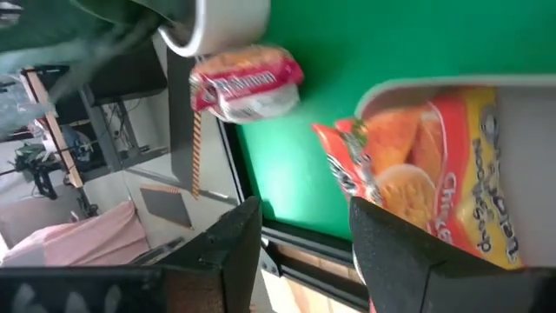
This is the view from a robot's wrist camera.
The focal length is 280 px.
(1) What is the depth value of the white tray near (x=521, y=96) in cm?
Solution: 16.3 centimetres
(2) Let me know the depth of the orange-red chicken packet near (x=417, y=165). Give it in cm.
Solution: 13.5 centimetres
(3) Could you figure out which of the red packet near (x=245, y=83) and the surface at (x=220, y=243) is farther away?
Solution: the red packet near (x=245, y=83)
(4) Give me the range from the camera to the surface at (x=109, y=76). Give it in cm.
Solution: 207.0 centimetres
(5) The surface at (x=291, y=106) is how far from the camera in cm?
Solution: 24.5 centimetres
(6) what's the real distance the orange-red chicken packet near (x=417, y=165) to the red packet near (x=245, y=83)
Give it in cm.
Solution: 14.2 centimetres
